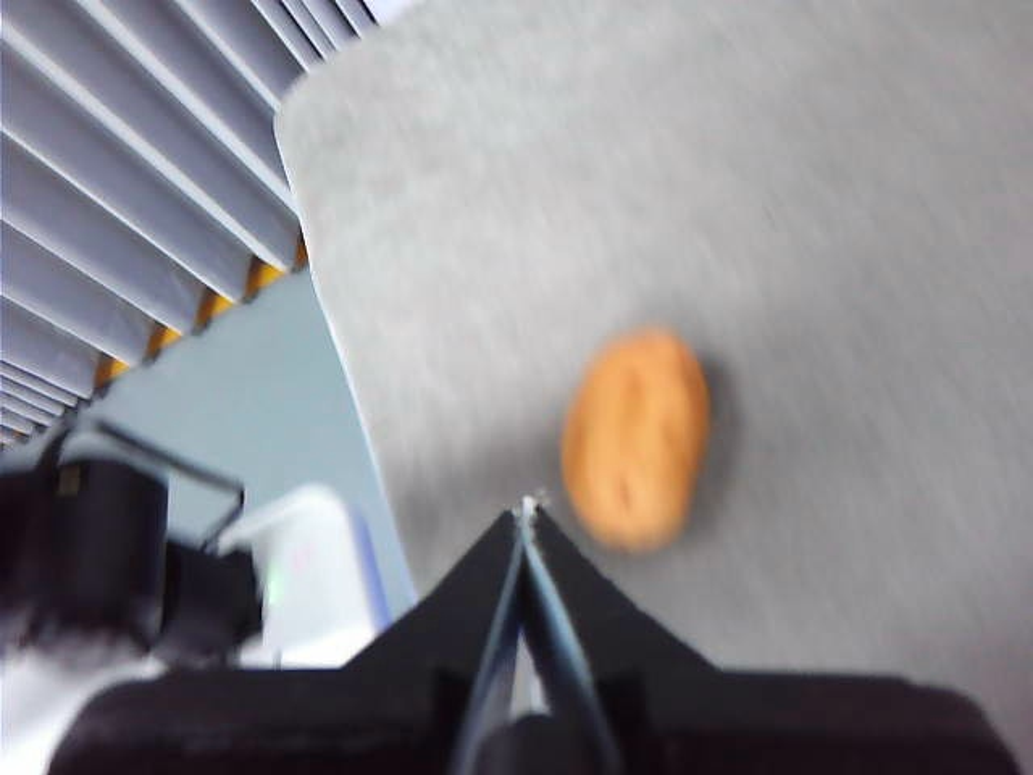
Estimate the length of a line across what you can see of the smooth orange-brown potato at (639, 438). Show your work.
True span: about 6.2 cm
Edges: (566, 423), (704, 453)
Span in the image = sqrt((704 - 566)^2 + (453 - 423)^2) = 141 px
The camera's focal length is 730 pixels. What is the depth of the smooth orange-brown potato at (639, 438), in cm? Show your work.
Distance = focal length * true span / span in the image = 730 * 6.2 / 141 = 32.1 cm
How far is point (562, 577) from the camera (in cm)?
10.2
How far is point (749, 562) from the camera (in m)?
0.32
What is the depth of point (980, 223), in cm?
34.3
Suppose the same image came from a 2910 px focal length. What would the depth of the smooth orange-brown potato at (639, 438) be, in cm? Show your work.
Distance = focal length * true span / span in the image = 2910 * 6.2 / 141 = 128.0 cm
